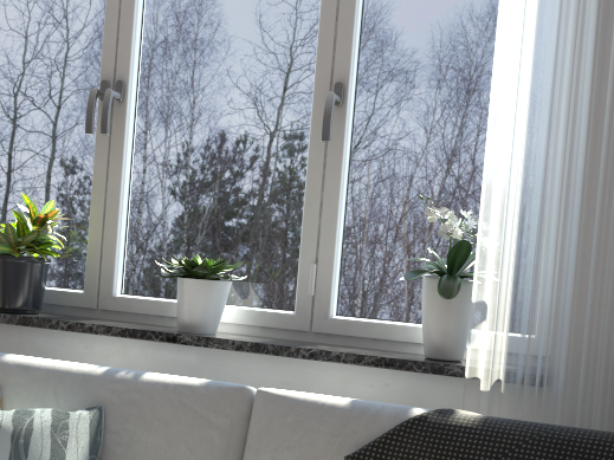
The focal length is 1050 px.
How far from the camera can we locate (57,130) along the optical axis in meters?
3.59

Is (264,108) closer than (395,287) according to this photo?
No

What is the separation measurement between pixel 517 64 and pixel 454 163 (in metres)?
0.46

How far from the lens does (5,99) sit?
3.68 m

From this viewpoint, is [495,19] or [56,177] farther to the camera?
[56,177]

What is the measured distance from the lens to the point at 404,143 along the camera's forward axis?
10.2 ft

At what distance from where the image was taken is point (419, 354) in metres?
3.01

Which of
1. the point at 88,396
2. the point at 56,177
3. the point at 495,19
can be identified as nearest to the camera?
the point at 88,396

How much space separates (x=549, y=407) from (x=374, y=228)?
2.70 ft

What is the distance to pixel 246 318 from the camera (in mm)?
3223

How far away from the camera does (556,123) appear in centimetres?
260

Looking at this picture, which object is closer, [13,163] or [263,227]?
[263,227]

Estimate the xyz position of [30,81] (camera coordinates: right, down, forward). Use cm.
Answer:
(-95, -51, 364)

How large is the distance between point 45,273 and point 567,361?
170 centimetres

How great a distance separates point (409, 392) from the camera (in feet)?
9.13

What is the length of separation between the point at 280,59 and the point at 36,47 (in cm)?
92

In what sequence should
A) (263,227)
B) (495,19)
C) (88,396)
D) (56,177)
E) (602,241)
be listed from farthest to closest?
1. (56,177)
2. (263,227)
3. (495,19)
4. (88,396)
5. (602,241)

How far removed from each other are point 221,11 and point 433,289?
1179mm

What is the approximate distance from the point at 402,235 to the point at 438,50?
1.79ft

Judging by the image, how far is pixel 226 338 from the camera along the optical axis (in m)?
2.98

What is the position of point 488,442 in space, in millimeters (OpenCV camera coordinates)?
(410, 481, 2342)

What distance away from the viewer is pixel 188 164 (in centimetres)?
338

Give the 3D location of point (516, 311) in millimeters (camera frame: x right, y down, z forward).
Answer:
(523, 204, 2608)
